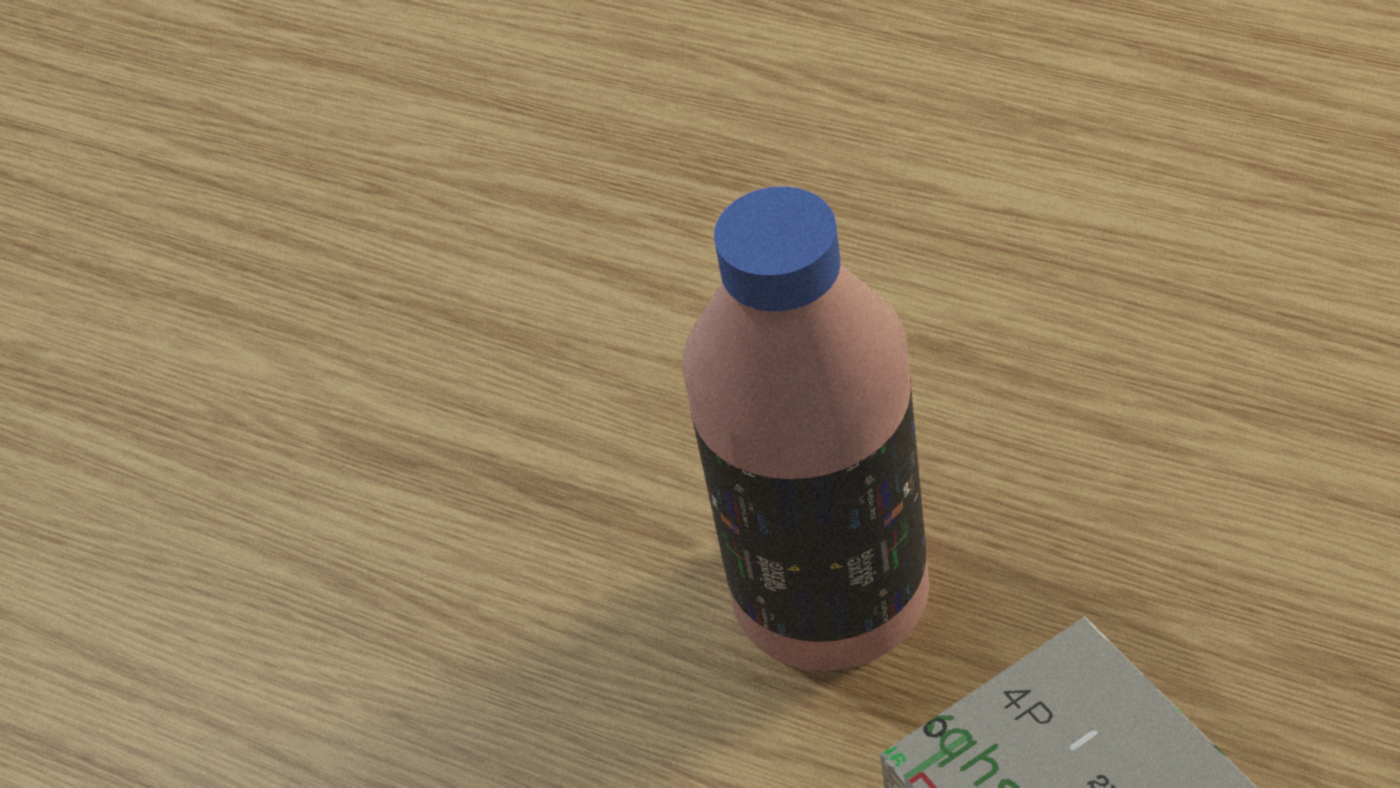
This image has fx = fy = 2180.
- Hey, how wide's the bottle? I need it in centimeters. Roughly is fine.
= 6
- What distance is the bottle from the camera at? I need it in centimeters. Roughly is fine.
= 55
